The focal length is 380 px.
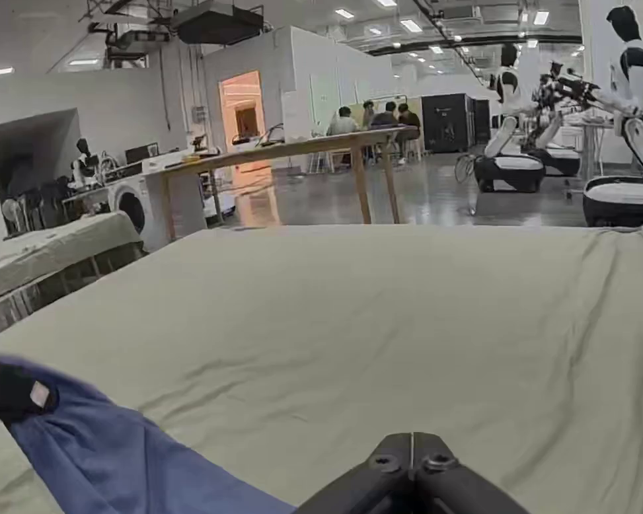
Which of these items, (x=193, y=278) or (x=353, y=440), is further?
(x=193, y=278)

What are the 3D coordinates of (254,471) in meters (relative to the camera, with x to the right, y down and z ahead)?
(-0.077, 0.211, 0.339)

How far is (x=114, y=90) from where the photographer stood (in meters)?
6.692

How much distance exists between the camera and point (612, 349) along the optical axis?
37.3cm

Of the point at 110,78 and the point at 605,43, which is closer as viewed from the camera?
the point at 605,43

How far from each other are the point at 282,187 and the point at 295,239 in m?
5.741

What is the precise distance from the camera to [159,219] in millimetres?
2833

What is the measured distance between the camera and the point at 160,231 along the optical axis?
285.4cm

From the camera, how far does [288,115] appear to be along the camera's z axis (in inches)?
88.44

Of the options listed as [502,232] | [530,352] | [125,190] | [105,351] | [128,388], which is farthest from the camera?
[125,190]

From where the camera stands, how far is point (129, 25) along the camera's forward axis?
5.983 m

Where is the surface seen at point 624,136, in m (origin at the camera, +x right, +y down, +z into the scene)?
(1.888, -0.836, 1.780)

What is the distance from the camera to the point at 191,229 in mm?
3139

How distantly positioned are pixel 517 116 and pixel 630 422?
3.715 metres

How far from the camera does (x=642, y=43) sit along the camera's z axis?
57.42 inches

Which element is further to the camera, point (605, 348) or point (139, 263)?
point (139, 263)

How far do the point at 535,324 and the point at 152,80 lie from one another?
892.2 cm

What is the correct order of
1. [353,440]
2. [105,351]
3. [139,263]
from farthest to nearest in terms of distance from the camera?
[139,263], [105,351], [353,440]

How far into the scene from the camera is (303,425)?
0.393 m

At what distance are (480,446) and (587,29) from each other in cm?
632.6

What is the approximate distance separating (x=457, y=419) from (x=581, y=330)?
250 millimetres

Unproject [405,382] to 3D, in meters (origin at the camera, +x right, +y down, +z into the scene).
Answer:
(0.098, 0.152, 0.429)

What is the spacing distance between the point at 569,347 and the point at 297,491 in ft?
1.247
